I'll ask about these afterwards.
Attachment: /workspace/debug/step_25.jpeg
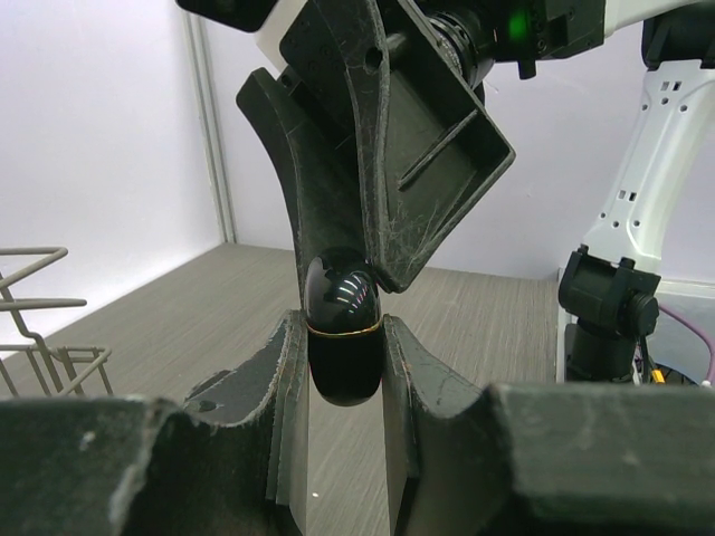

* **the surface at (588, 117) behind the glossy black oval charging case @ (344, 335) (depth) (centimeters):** 55
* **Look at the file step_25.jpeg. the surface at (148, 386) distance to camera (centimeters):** 53
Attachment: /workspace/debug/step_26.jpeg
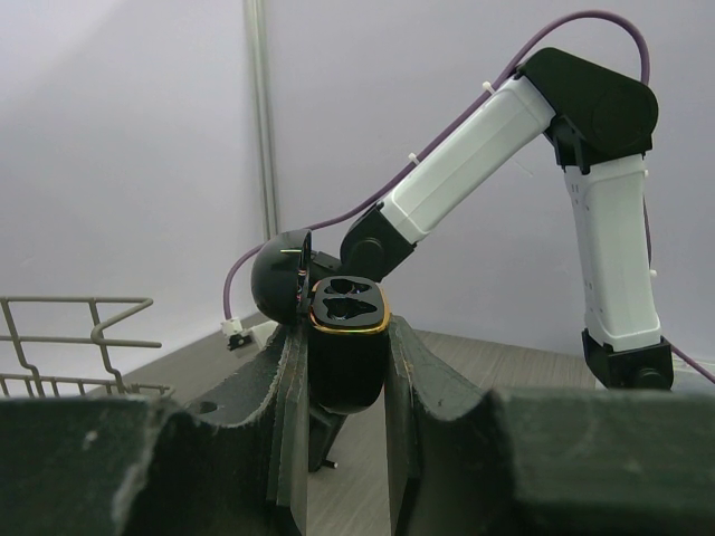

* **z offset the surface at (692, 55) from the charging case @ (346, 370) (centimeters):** 50
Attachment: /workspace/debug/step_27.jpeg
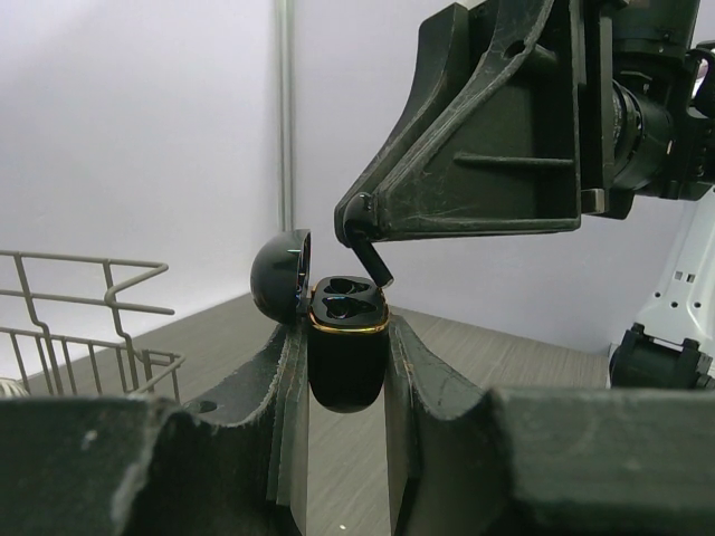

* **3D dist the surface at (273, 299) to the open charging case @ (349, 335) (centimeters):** 2
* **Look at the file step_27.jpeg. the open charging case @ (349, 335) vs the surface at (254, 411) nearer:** surface at (254, 411)
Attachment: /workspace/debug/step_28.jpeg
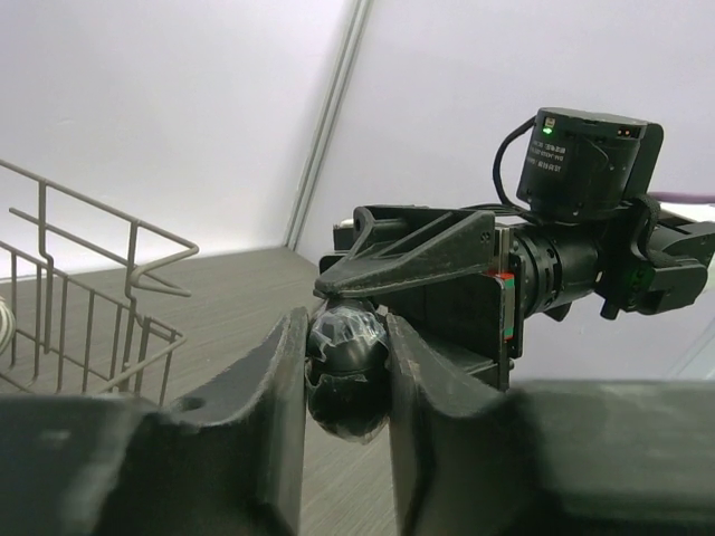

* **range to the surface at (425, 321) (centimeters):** 22
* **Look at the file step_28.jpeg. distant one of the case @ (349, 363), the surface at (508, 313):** surface at (508, 313)
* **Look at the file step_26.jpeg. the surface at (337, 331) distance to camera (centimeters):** 12
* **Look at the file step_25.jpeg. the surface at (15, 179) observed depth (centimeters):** 62
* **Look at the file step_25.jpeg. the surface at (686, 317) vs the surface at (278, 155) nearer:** surface at (278, 155)
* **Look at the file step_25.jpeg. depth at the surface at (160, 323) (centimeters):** 67
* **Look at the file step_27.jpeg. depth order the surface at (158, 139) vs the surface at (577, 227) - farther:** surface at (158, 139)
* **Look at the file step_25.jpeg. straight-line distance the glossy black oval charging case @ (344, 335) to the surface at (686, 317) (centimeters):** 69
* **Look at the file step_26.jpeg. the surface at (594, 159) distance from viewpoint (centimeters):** 39
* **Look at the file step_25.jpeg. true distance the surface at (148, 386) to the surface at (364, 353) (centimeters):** 50
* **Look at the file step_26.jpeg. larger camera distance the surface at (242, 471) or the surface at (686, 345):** surface at (686, 345)
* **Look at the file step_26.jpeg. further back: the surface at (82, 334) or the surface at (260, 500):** surface at (82, 334)
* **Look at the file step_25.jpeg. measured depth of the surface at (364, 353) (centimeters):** 12
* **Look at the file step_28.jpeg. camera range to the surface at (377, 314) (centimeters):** 14
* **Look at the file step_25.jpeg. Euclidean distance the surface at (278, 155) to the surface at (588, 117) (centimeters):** 64
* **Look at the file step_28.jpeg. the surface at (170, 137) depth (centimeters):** 72
